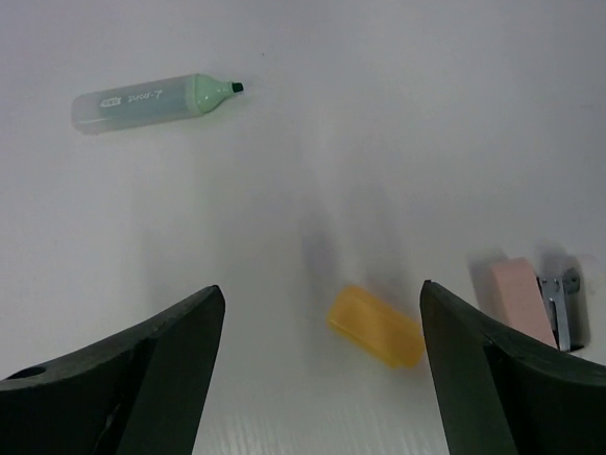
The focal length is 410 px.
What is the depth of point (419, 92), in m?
0.21
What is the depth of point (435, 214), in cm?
20.0
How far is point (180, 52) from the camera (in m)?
0.25
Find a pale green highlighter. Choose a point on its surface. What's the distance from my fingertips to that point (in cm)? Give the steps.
Where the fingertips would meet: pixel (321, 292), depth ≈ 14.9 cm
Pale green highlighter: pixel (193, 95), depth ≈ 22.6 cm
Ahead = object depth - fingertip depth = 22.6 - 14.9 = 7.7 cm
Right of the fingertips ≈ -7.3 cm
Down from the fingertips ≈ -9.8 cm
Distance = √(ahead² + right² + down²) = √(7.7² + (-7.3)² + (-9.8)²) = 14.4 cm
